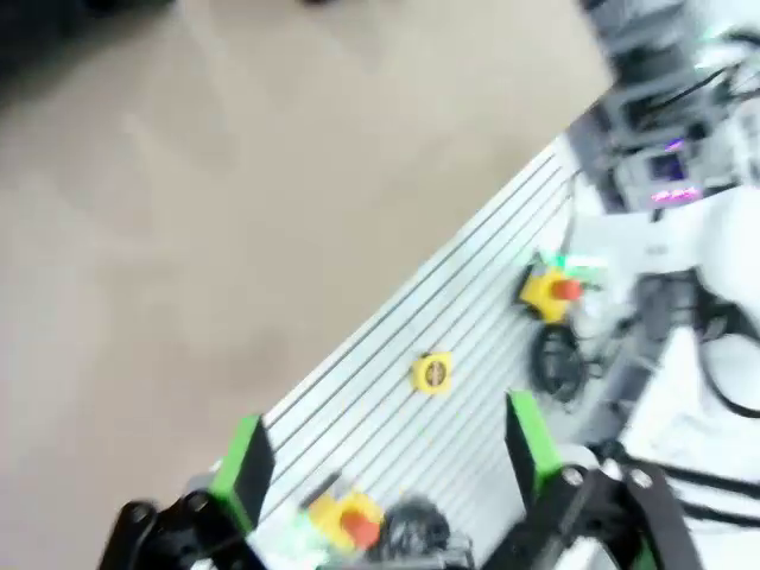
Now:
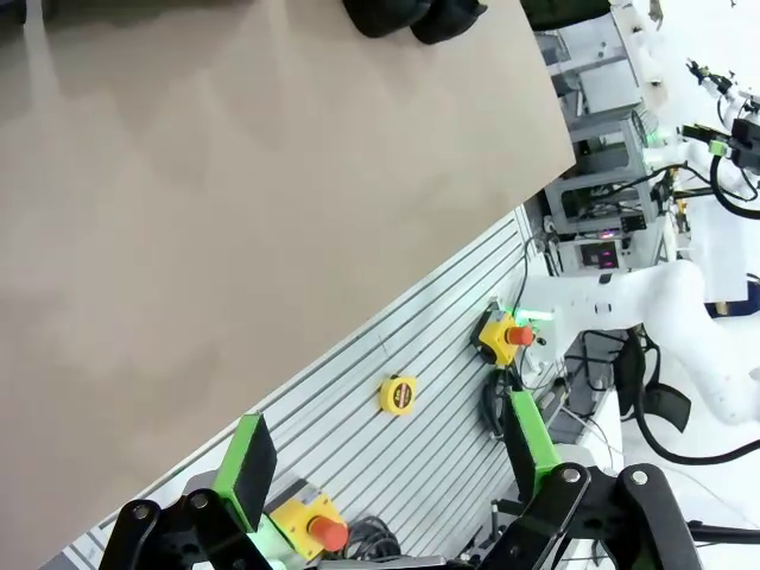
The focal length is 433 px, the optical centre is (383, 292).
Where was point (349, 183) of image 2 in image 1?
[317, 181]
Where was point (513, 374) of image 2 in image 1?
[567, 326]
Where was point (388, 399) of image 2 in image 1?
[420, 380]
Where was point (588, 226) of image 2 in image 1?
[652, 137]
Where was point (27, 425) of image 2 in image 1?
[46, 483]
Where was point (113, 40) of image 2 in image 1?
[30, 115]
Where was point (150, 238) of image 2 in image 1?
[109, 300]
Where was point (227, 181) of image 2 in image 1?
[173, 220]
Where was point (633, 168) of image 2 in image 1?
[689, 72]
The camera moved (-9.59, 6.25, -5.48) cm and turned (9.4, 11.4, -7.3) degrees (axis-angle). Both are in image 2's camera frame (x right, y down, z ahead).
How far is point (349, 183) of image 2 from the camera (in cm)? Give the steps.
In image 1: (317, 181)
Lens distortion: small
Without the rotation = (317, 181) rotated by (-9.4, -11.4, 7.3) degrees = (239, 238)
Shift in x = 239 − 349 = -110 px
Pixels from centre = 239 − 383 = -144 px
Depth = (focal length × move right − pixels from centre × move ahead) ÷ shift = (433 × (-9.59) − (-144) × (-5.48)) ÷ (-110) = (-4152.47 − 789.12) ÷ (-110) = -4941.59 ÷ (-110) = 44.9 cm
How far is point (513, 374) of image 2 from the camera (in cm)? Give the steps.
In image 1: (567, 326)
Lens distortion: too large to triangulate
Depth by eye ≈ 85.8 cm
